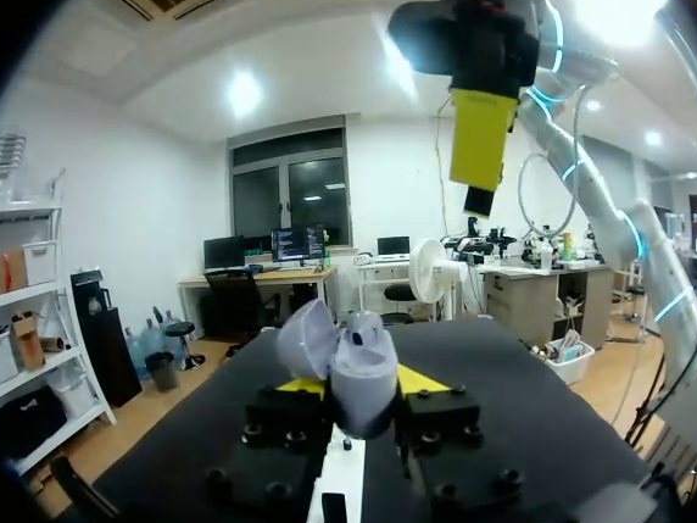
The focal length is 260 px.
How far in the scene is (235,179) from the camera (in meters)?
3.206

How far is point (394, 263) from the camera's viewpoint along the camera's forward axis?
2269 mm

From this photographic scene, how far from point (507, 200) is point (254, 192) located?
3.178 metres

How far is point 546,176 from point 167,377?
4.333 meters

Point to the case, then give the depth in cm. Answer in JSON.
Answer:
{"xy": [349, 360], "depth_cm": 9.0}

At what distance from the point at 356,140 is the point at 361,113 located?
14.07 inches

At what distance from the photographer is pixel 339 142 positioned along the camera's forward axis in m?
2.934

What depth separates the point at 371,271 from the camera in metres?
2.565

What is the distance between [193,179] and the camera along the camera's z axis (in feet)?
8.630

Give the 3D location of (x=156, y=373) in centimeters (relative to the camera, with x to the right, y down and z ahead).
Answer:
(-149.8, 83.9, 142.3)

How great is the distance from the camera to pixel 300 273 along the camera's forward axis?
90.29 inches

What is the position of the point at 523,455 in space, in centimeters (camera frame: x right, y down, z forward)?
(19.8, 22.2, 17.7)

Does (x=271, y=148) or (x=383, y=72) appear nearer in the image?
(x=383, y=72)

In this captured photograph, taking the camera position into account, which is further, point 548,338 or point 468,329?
point 548,338

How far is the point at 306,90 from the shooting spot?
2108 mm

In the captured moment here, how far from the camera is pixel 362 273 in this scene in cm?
254.6

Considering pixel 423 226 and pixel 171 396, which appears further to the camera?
pixel 423 226

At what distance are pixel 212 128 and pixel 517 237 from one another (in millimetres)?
3829
